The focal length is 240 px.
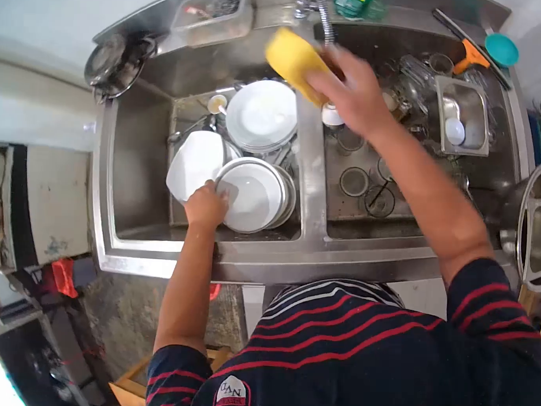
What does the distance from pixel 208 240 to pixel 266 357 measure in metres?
0.28

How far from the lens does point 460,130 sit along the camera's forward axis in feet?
1.53

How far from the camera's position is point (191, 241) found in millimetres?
456

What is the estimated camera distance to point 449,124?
1.572 ft

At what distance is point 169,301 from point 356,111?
41.8 centimetres

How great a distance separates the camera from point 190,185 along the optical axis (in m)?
0.74

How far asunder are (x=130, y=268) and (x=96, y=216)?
0.18 m

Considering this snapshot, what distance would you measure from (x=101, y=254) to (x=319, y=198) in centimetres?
59.9

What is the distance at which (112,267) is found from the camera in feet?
1.78

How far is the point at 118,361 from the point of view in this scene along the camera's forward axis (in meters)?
1.74

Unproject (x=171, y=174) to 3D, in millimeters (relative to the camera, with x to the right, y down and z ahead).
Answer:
(-325, -96, 742)

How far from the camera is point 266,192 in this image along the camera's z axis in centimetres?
61.0

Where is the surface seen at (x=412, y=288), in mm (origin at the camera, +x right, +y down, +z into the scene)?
(890, 529, 1267)

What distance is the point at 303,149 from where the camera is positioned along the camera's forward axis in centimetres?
45.8

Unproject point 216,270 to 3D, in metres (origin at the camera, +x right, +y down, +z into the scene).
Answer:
(-0.122, 0.150, 0.518)

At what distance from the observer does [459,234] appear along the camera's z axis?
24.5cm
